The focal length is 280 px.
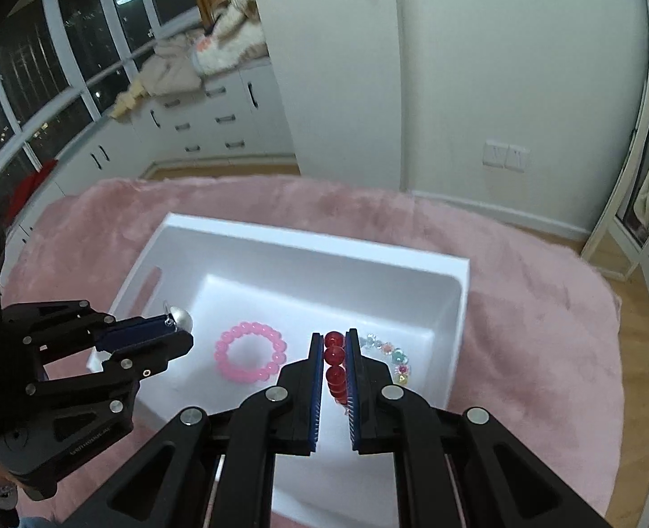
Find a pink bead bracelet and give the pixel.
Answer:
(250, 352)

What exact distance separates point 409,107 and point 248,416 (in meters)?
0.944

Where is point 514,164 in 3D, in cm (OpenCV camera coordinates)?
(68.0, -36.4, 78.0)

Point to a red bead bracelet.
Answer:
(334, 366)

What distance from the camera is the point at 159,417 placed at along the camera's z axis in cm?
23.6

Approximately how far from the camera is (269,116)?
1.184 m

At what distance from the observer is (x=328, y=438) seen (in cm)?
20.5

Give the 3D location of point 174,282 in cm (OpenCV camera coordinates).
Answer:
(-17.5, 2.1, 28.6)

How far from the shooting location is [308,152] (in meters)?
0.940

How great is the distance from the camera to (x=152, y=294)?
25.8 centimetres

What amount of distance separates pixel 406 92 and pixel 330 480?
0.905 meters

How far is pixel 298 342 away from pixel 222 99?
1.362 meters

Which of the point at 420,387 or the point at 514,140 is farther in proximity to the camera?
the point at 514,140

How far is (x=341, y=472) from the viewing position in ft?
0.607

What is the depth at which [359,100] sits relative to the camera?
0.710 meters

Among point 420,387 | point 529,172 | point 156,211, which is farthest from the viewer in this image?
point 529,172

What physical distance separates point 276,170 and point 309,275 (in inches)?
50.96

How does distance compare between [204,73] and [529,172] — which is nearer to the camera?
[529,172]

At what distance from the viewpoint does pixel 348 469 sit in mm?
186
